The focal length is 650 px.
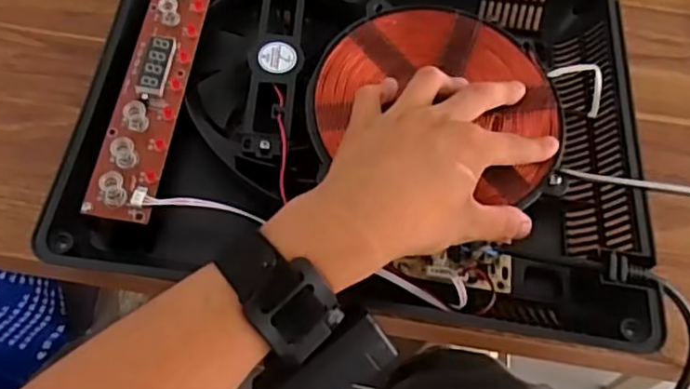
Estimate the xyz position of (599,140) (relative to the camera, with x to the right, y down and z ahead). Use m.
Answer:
(0.164, -0.036, 0.438)

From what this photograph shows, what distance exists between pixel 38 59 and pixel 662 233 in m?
0.453

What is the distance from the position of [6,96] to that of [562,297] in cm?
40.0

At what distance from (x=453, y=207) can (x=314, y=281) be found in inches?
3.54

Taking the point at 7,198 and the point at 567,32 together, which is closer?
the point at 7,198

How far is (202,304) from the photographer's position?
27.1 centimetres

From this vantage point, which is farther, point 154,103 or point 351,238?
point 154,103

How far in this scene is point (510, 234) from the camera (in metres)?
0.377

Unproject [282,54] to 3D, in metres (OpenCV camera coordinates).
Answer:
(-0.042, -0.094, 0.427)

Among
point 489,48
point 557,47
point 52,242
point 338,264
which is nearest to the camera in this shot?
point 338,264

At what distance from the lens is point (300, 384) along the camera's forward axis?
307mm

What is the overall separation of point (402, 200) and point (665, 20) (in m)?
0.357

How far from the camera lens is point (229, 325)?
269 mm

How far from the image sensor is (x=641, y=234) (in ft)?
1.280

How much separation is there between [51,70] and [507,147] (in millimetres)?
325

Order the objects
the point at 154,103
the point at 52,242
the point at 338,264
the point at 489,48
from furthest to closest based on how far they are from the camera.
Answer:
the point at 489,48 > the point at 154,103 > the point at 52,242 > the point at 338,264

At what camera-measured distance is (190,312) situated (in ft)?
0.886

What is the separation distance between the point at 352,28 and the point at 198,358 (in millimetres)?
256

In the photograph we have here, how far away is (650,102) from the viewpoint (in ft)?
1.662

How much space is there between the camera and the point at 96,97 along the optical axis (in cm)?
38.8

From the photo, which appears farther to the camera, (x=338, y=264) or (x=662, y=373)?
(x=662, y=373)

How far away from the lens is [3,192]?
40.9cm

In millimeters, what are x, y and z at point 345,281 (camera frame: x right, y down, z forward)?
(0, 38, 293)
